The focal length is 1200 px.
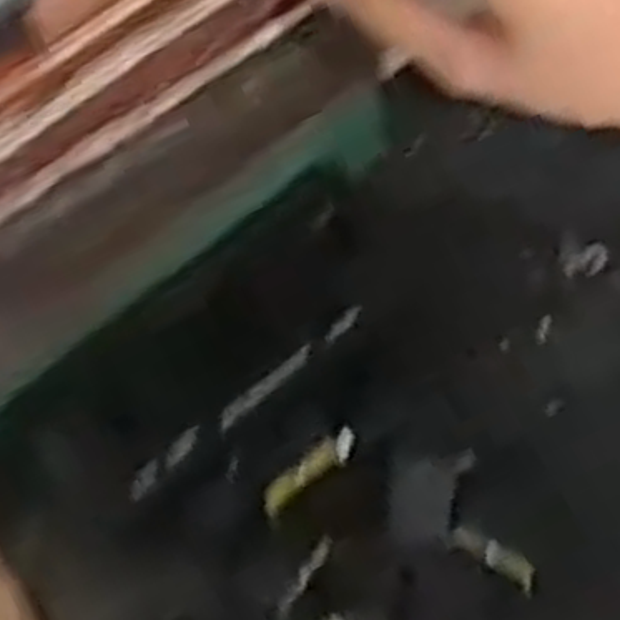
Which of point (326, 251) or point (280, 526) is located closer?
point (280, 526)

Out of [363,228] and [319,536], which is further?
[363,228]

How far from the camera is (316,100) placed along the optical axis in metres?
0.408

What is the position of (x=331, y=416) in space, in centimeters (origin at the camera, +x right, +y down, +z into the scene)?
(0.7, 3.6, 40.9)

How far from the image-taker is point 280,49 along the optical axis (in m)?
0.397

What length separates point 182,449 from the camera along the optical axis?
1.294ft

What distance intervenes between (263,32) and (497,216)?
0.396 feet

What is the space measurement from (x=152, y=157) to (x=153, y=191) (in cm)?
1.2

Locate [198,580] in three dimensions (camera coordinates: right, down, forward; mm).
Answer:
(-37, 89, 398)

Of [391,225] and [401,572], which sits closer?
[401,572]

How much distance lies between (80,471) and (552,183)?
207 mm

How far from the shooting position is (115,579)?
403mm

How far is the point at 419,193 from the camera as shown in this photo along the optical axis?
451 mm

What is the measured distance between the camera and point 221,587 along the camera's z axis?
39.7 cm

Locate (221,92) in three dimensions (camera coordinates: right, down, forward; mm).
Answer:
(-30, -73, 399)

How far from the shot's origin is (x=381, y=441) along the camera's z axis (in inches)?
16.15

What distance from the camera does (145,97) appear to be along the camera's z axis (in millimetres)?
390

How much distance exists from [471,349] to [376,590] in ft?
0.304

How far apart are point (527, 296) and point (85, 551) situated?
7.14 inches

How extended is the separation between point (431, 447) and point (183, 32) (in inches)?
6.36

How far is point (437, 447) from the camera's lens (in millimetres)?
413
